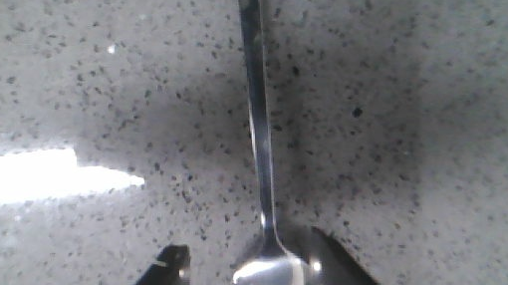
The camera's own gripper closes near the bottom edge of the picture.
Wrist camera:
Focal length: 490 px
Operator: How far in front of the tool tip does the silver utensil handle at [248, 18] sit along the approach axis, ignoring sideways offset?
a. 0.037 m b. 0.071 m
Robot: b
